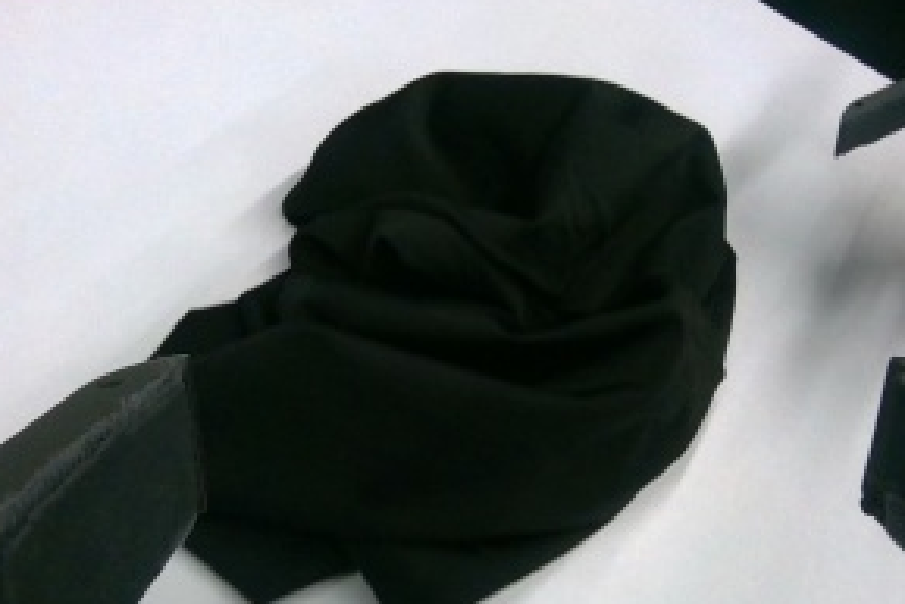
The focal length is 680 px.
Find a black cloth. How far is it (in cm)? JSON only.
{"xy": [455, 383], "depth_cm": 20.2}
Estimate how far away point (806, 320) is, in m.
0.338
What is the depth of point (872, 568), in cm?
27.7
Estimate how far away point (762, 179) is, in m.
0.384
